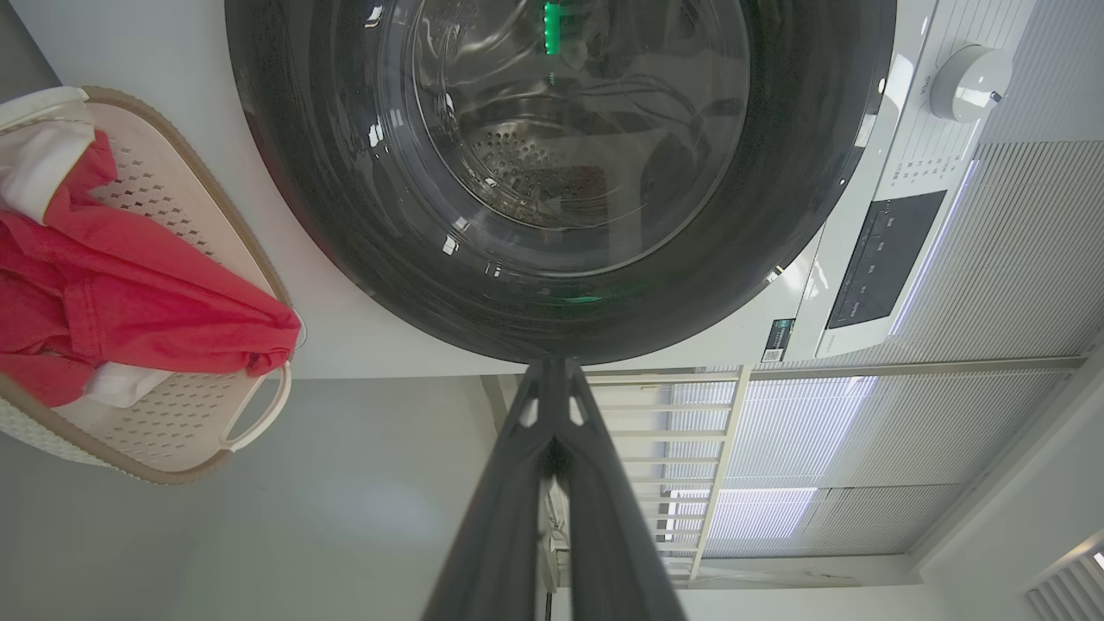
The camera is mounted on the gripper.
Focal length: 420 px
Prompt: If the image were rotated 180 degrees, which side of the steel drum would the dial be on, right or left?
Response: left

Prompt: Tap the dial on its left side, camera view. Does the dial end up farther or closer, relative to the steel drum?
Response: farther

